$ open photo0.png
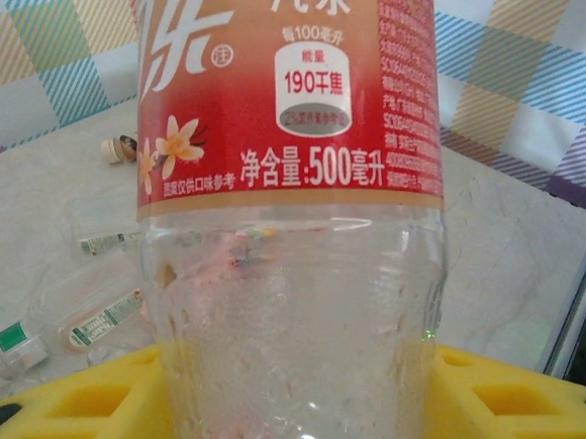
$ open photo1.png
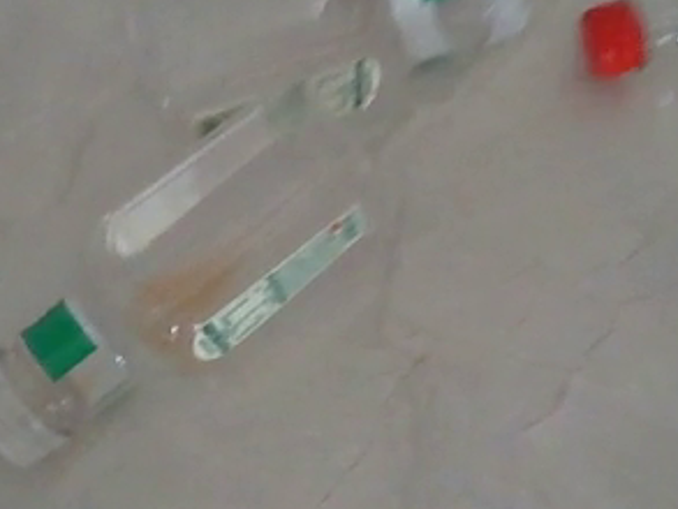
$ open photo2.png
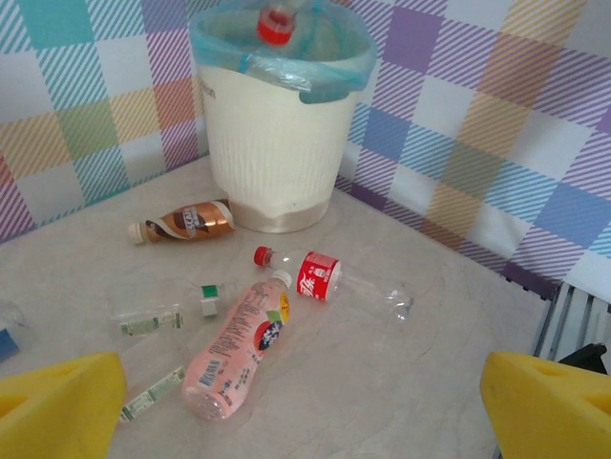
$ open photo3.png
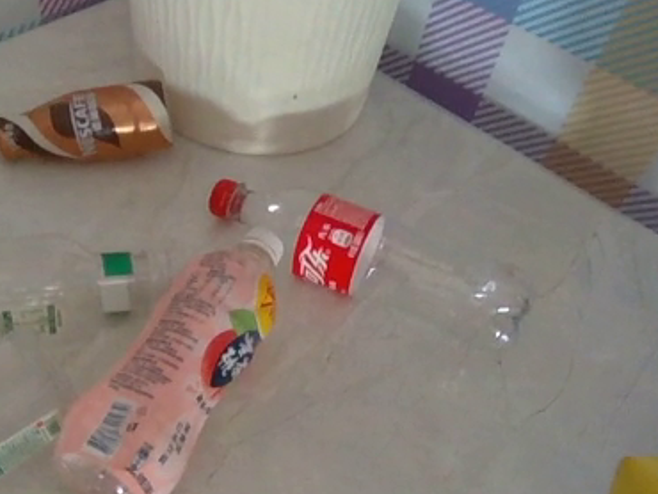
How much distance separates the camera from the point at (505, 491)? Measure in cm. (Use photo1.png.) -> 32.5
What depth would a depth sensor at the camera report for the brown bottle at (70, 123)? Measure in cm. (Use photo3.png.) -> 52.7
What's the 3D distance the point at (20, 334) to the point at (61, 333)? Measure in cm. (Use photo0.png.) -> 5.2
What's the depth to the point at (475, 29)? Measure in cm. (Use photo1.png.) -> 37.1
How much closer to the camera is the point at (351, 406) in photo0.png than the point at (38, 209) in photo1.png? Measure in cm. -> 31.8
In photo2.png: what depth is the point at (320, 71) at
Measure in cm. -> 46.4
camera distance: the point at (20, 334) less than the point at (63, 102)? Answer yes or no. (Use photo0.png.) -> Yes.
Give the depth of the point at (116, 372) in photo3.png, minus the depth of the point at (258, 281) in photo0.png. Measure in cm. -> 32.4
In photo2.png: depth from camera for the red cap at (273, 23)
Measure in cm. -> 56.5
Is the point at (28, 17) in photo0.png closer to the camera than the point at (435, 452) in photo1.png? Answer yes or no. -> No.
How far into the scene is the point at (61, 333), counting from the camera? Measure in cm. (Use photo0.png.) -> 38.3
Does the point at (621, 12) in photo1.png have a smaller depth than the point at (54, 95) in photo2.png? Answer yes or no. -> Yes.
